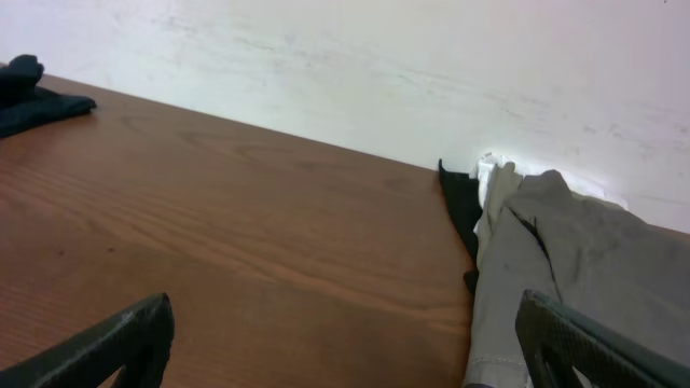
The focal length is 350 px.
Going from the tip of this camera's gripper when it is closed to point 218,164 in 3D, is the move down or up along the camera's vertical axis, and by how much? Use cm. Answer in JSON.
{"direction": "up", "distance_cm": 7.5}

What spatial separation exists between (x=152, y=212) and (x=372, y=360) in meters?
0.276

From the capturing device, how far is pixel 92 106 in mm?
563

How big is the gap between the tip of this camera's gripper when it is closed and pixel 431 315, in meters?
0.260

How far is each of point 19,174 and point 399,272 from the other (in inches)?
17.31

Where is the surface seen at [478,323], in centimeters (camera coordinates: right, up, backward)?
(11.1, -10.7, -28.4)

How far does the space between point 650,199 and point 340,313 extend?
570mm

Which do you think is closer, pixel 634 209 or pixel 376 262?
pixel 376 262

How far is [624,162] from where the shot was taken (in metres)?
0.543

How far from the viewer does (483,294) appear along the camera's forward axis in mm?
304

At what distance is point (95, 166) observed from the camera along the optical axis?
1.430ft

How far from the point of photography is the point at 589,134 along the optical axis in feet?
1.753

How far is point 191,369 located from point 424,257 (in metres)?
0.259

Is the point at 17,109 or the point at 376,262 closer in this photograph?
the point at 376,262

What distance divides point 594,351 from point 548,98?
0.554 m

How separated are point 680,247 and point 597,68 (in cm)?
25.9

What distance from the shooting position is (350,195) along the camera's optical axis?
488 mm

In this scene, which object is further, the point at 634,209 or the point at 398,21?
the point at 634,209

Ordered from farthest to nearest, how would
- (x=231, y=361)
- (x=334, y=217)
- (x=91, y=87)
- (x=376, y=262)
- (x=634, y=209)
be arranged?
(x=91, y=87), (x=634, y=209), (x=334, y=217), (x=376, y=262), (x=231, y=361)

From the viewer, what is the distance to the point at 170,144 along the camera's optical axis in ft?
1.703

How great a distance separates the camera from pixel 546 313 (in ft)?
0.267

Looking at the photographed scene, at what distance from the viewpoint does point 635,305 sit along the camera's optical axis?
34.0cm

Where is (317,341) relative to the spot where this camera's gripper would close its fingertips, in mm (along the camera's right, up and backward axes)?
(-19, -85, -186)

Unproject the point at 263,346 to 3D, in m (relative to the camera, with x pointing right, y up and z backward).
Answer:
(-0.060, -0.119, -0.269)

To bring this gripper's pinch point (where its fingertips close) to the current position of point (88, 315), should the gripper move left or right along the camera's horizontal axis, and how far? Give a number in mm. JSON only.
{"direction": "left", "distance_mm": 192}

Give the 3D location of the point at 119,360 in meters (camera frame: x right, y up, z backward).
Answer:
(-0.048, -0.036, -0.075)

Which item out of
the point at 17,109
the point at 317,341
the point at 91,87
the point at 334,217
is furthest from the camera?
the point at 91,87
